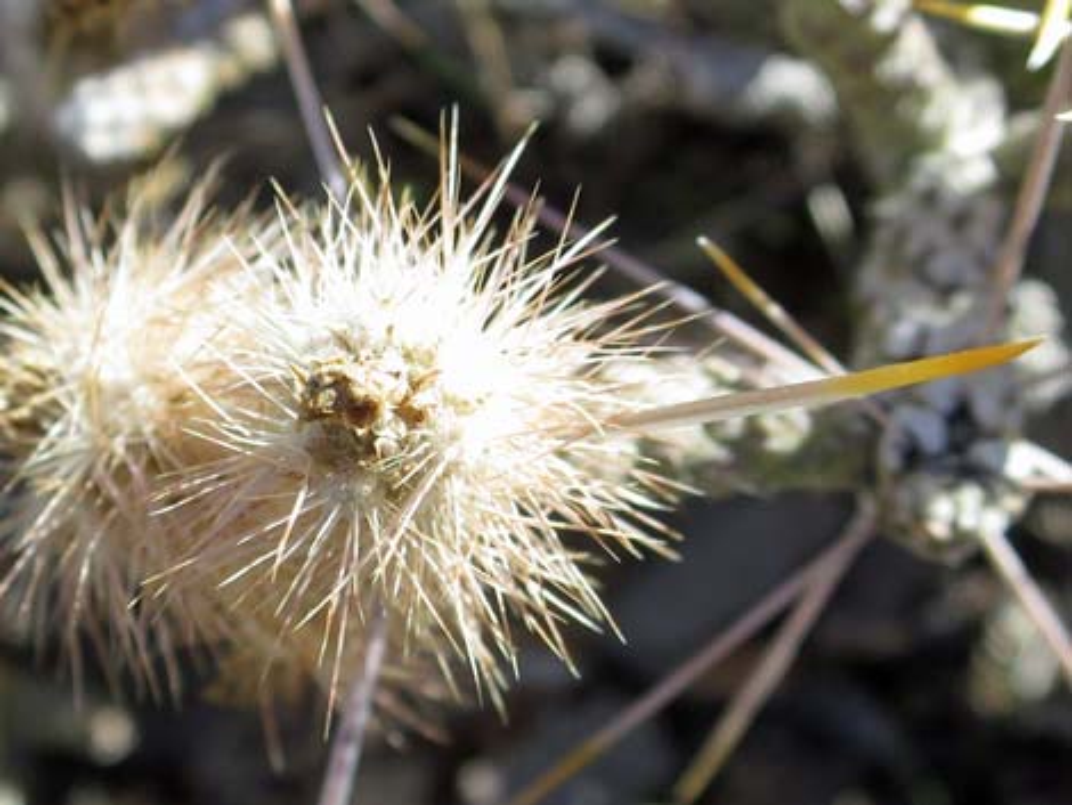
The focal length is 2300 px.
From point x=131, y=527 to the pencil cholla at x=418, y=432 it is 1.9 cm.
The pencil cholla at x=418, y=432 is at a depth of 10.0 cm.
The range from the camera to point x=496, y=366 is 10.4 cm.
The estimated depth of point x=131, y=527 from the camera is 11.1 cm.
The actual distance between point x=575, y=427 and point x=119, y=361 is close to 2.4 cm.
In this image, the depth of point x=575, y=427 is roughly 10.5 cm.
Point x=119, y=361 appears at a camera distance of 11.3 cm.
